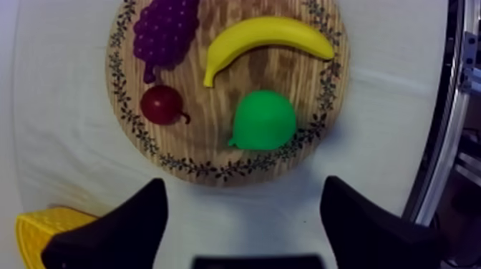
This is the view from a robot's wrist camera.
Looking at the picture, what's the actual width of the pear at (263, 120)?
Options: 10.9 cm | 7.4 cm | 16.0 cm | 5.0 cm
7.4 cm
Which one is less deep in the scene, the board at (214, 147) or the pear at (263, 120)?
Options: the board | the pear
the pear
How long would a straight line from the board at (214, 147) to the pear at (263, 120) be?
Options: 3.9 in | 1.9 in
3.9 in
